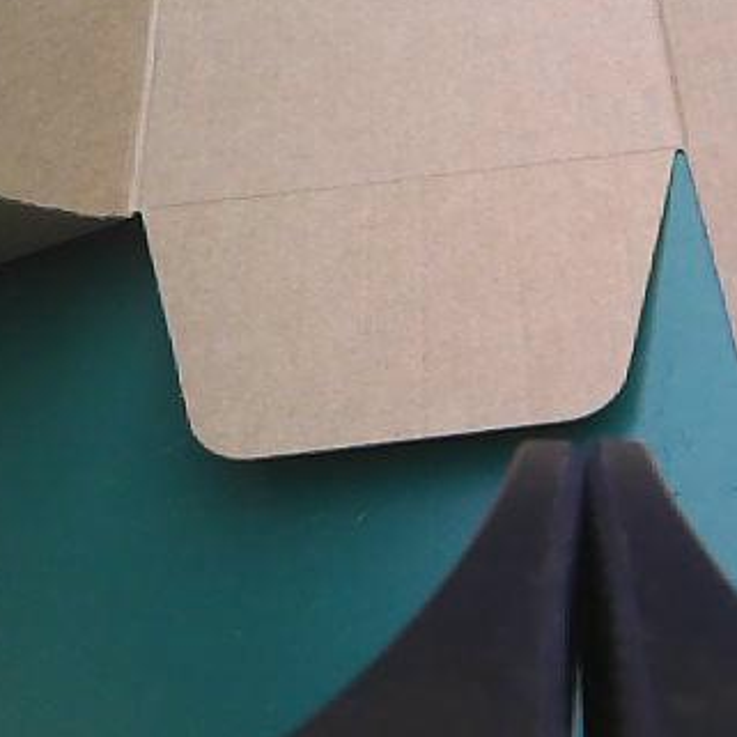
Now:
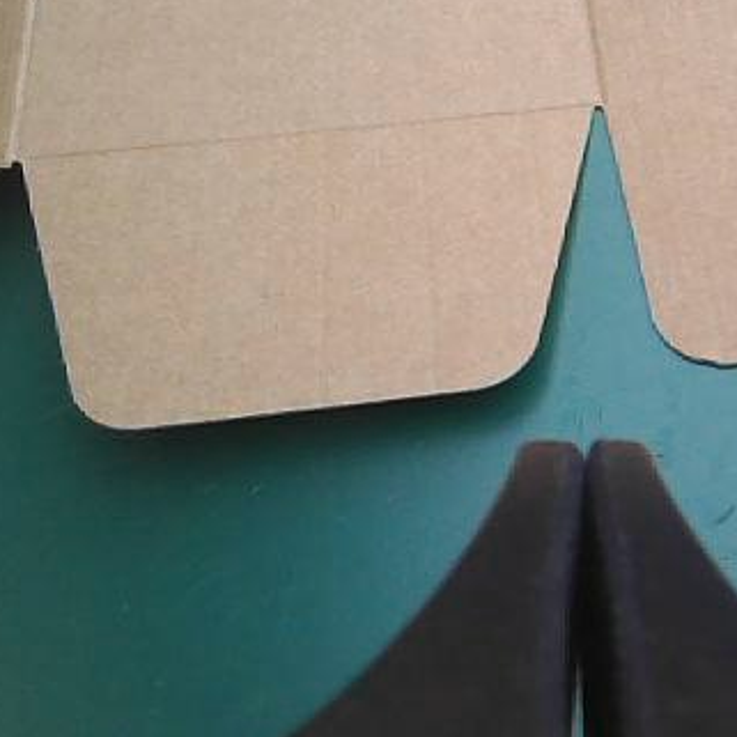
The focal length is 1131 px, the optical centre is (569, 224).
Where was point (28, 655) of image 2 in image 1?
[151, 675]
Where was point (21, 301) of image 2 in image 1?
[142, 342]
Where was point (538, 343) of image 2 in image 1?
[626, 376]
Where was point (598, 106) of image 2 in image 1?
[679, 149]
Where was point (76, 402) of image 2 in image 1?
[194, 434]
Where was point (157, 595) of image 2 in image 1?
[270, 618]
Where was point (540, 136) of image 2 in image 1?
[625, 179]
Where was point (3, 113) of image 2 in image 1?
[124, 167]
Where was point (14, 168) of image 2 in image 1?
[135, 218]
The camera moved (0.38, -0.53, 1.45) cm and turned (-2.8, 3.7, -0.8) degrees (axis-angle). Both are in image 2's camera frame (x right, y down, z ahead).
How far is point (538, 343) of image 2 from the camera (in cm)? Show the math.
Match in image 1: (626, 376)
Lens distortion: small
With the camera's turn undone = (626, 376) rotated by (2.8, -3.7, 0.8) degrees = (551, 320)
Disparity in y = 320 - 343 = -23 px
Pixels from centre = 320 - 224 = 96 px
Depth = (focal length * move down - pixels from centre * move ahead) / disparity = (1131 * (-0.53) - 96 * 1.45) / (-23) = (-599.43 - 139.2) / (-23) = -738.63 / (-23) = 32.1 cm
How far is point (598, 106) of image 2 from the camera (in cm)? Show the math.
Match in image 1: (679, 149)
Lens distortion: small
With the camera's turn undone = (679, 149) rotated by (2.8, -3.7, 0.8) degrees = (607, 95)
Disparity in y = 95 - 106 = -11 px
Pixels from centre = 95 - 224 = -129 px
Depth = (focal length * move down - pixels from centre * move ahead) / disparity = (1131 * (-0.53) - (-129) * 1.45) / (-11) = (-599.43 - (-187.05)) / (-11) = -412.38 / (-11) = 37.5 cm
